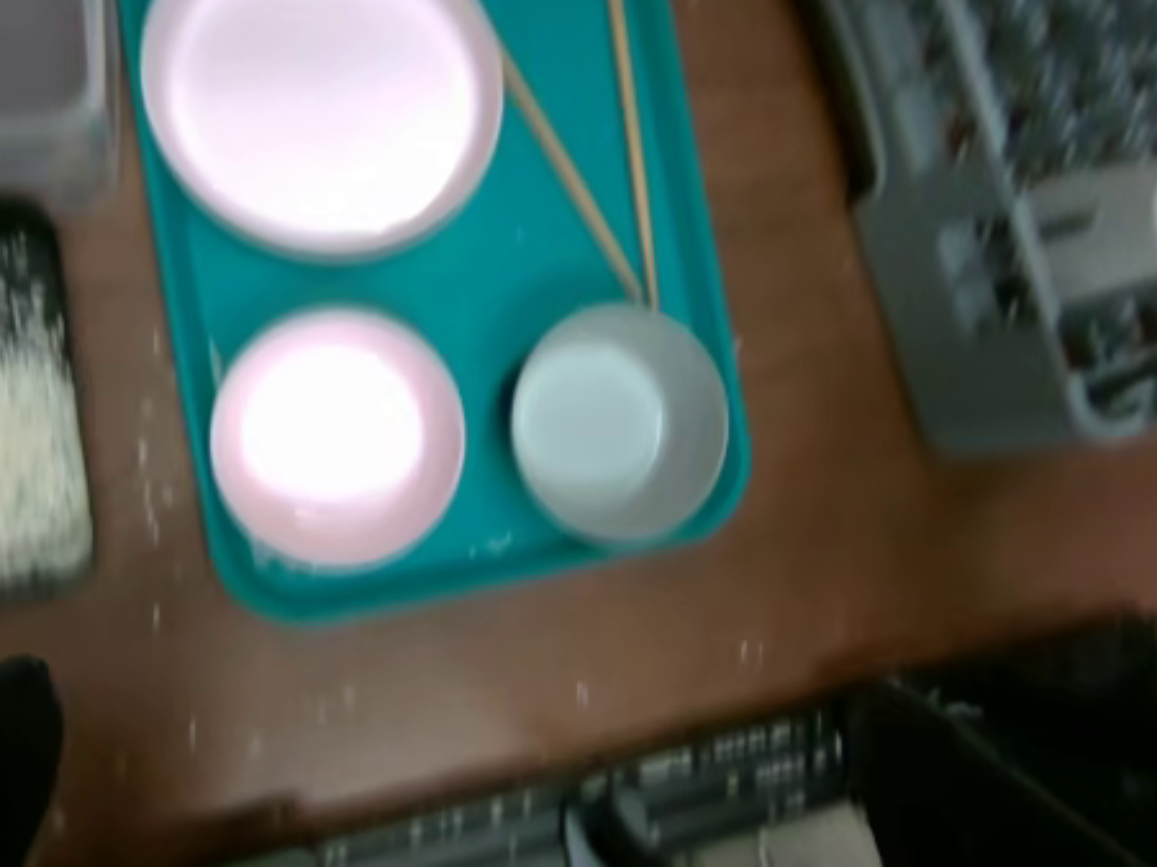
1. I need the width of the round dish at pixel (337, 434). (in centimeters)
The round dish at pixel (337, 434): about 12.1 centimeters.
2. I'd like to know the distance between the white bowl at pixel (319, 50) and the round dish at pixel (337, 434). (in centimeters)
approx 20.7 centimeters
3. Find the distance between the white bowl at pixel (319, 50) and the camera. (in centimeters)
It's 44.6 centimeters away.
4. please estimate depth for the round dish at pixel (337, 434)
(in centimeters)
About 43.3 centimeters from the camera.
